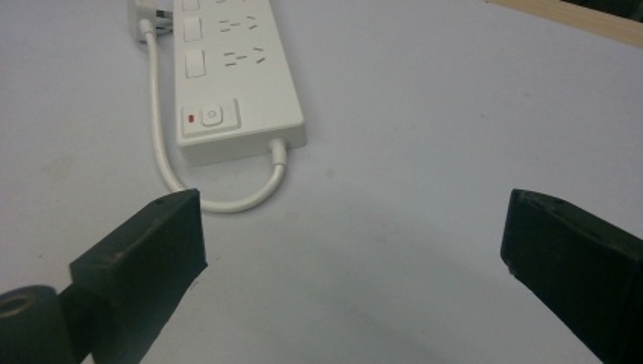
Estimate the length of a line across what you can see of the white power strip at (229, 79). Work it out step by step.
Physical size: about 8.4 cm
Opposite edges: (176, 83), (291, 76)
Size in pixels = sqrt((291 - 176)^2 + (83 - 76)^2) = 115 px
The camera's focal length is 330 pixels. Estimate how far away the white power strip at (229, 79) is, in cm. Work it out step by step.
Depth = focal length * physical size / size in pixels = 330 * 8.4 / 115 = 24.1 cm
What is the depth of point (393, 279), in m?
0.195
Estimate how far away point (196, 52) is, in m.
0.258
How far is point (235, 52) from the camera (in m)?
0.261
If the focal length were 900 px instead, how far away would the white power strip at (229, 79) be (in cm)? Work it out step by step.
Depth = focal length * physical size / size in pixels = 900 * 8.4 / 115 = 65.7 cm
